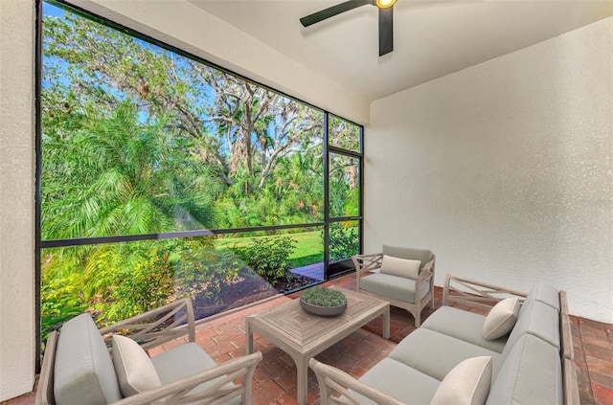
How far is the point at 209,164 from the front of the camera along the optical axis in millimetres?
2871

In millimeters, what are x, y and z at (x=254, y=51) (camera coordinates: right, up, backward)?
(-639, 1852, -2990)

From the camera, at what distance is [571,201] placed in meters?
2.95

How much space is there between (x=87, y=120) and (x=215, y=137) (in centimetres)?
116

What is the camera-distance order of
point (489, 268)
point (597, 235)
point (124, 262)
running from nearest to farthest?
point (124, 262), point (597, 235), point (489, 268)

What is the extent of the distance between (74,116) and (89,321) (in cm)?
180

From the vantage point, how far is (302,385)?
1.64m

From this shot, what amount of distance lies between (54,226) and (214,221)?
1.33 meters

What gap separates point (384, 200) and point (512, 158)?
1.95 meters

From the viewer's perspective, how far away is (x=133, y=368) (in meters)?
1.07

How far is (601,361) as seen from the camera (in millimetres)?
2113

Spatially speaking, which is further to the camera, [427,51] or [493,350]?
[427,51]

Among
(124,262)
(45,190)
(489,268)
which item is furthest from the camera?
(489,268)

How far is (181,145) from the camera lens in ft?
8.75

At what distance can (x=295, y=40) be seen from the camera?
302 cm

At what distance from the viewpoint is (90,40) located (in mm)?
2203

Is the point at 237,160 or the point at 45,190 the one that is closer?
the point at 45,190

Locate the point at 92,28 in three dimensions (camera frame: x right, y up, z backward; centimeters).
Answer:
(-194, 158, -221)

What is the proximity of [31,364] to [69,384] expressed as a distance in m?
1.61

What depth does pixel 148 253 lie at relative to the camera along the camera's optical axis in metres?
2.49

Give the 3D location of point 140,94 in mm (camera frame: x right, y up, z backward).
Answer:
(-1658, 1080, -2438)

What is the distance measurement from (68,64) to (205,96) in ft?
3.79

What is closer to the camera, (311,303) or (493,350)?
(493,350)
